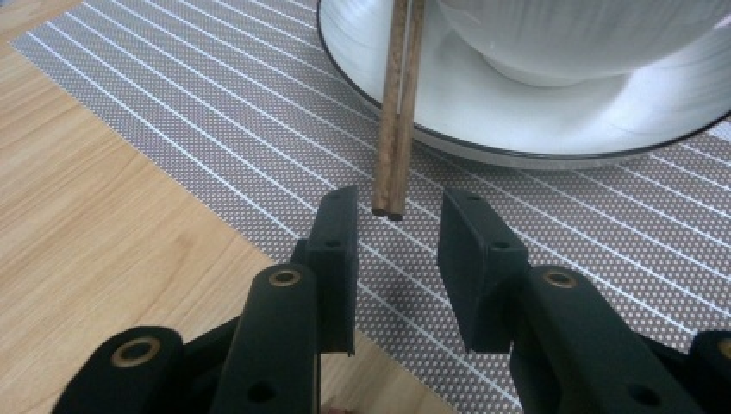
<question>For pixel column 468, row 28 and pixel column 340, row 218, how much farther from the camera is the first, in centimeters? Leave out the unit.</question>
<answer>5.1</answer>
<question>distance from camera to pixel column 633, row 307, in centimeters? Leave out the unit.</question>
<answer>12.1</answer>
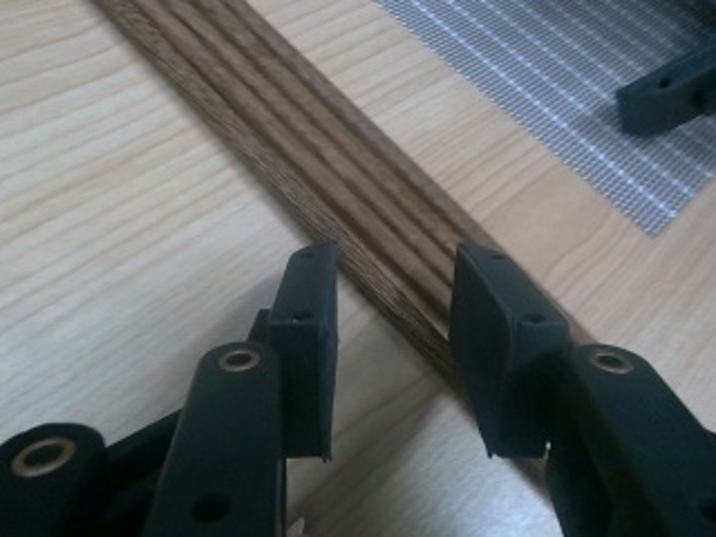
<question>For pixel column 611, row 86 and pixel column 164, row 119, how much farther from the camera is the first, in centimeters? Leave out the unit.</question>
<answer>4.0</answer>
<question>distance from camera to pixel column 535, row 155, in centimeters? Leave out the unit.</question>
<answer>14.8</answer>
